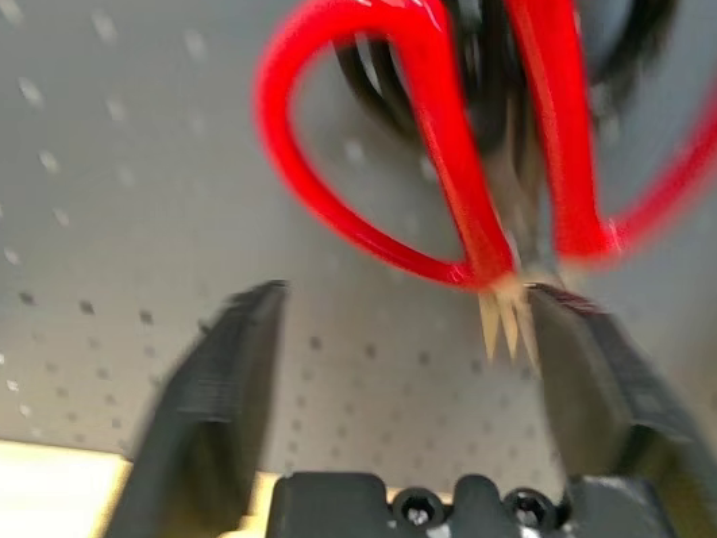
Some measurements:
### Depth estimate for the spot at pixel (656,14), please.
around 4.7 in

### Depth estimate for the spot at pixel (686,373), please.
around 8.8 in

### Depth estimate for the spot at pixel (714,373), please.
around 8.8 in

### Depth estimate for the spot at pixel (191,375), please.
around 3.6 in

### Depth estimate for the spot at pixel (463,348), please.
around 8.5 in

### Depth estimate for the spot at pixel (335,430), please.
around 10.3 in

